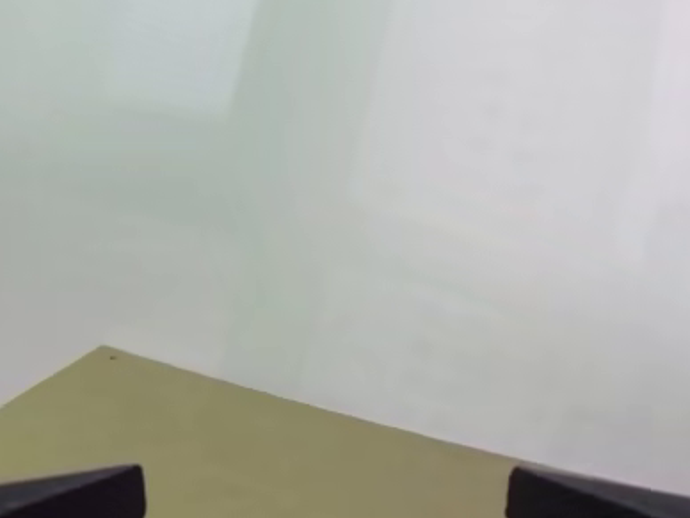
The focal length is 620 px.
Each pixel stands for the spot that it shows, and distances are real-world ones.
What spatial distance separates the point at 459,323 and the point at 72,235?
1.278 ft

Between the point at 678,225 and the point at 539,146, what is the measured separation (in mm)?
166

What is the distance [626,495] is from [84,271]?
0.59 meters

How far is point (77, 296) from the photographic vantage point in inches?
22.80

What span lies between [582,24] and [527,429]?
404 millimetres

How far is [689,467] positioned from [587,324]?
21.0cm

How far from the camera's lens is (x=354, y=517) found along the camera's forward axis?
0.38 meters

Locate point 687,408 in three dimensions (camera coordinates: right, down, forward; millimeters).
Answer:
(363, 149, 564)

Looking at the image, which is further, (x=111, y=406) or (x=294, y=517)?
(x=111, y=406)

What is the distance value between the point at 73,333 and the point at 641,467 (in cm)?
60.6

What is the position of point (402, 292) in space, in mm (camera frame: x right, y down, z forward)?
(53, 31, 568)

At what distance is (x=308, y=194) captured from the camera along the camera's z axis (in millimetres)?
565

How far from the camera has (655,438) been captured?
56.6 centimetres

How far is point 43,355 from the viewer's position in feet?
1.92

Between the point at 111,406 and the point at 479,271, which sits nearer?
the point at 111,406

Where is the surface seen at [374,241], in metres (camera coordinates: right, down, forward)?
(0.027, -0.016, 0.566)

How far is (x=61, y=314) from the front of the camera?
58.1cm

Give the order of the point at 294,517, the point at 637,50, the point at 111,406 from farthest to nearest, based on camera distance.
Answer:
the point at 637,50 > the point at 111,406 > the point at 294,517

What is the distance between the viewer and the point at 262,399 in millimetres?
547

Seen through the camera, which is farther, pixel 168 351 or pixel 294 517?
pixel 168 351

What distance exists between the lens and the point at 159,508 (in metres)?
0.33

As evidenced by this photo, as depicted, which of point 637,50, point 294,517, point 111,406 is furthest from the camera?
point 637,50

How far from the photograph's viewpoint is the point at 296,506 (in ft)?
1.25
